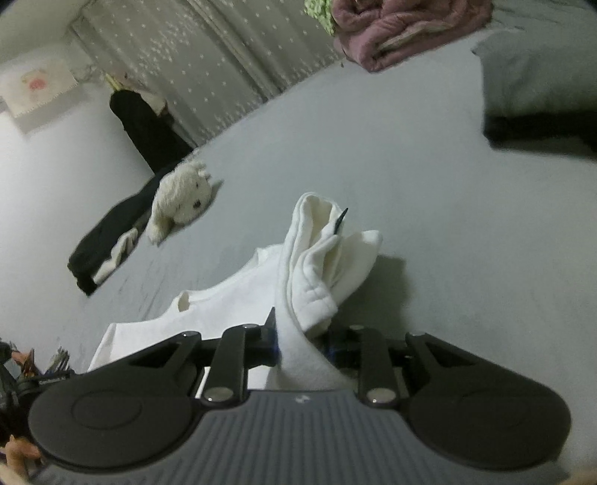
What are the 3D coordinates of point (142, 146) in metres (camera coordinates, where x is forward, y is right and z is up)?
(2.050, -1.398, 0.893)

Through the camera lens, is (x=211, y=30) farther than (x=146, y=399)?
Yes

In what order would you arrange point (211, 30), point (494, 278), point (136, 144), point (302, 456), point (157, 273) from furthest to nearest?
point (136, 144)
point (211, 30)
point (157, 273)
point (494, 278)
point (302, 456)

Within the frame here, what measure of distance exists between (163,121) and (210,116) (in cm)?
46.5

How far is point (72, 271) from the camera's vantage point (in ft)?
2.46

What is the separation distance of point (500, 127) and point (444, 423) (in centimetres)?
26.0

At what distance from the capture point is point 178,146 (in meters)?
2.23

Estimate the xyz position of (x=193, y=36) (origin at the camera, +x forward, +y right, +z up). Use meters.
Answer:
(1.617, -0.858, 1.685)

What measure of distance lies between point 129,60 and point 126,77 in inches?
6.75

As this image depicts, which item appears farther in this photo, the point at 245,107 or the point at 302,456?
the point at 245,107

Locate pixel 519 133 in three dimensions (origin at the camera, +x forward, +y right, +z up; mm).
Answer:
(176, 198, 103)

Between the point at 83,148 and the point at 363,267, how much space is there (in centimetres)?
243.2

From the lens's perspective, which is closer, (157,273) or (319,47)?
(157,273)

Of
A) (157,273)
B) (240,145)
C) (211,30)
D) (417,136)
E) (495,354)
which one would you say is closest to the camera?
(495,354)

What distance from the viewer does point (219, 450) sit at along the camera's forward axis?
0.128 ft

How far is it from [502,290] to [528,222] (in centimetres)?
6.0

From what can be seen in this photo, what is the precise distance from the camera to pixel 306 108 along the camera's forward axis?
2.301ft

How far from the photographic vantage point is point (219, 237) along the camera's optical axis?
42.2cm

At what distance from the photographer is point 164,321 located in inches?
9.81

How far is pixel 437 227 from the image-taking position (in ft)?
0.65

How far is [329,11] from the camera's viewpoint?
0.57 meters

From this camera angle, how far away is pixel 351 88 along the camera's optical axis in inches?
23.81

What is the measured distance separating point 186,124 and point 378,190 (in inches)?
95.88
